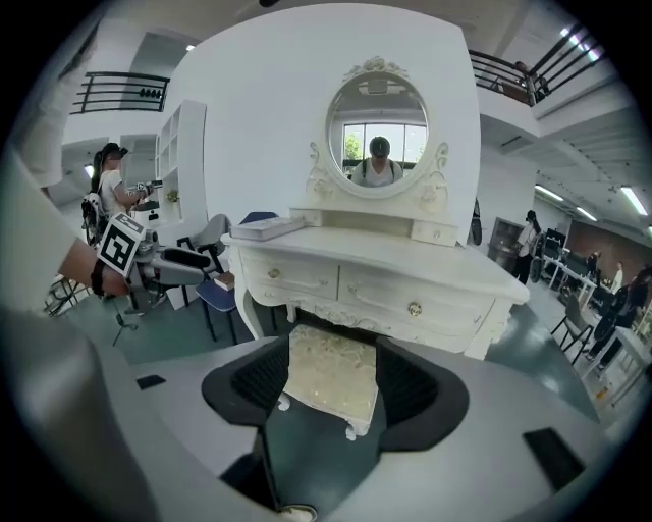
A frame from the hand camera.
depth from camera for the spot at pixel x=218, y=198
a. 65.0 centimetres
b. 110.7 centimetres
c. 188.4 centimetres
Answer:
b. 110.7 centimetres
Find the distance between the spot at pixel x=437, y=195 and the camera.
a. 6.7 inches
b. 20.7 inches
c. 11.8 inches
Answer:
b. 20.7 inches
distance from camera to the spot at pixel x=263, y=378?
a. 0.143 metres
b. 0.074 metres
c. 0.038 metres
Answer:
b. 0.074 metres
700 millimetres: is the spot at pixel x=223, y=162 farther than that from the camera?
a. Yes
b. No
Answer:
a. Yes
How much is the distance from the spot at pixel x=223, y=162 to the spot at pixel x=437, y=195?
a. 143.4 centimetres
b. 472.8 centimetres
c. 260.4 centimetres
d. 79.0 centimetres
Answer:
a. 143.4 centimetres
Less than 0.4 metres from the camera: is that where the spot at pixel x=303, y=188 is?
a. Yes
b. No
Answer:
b. No
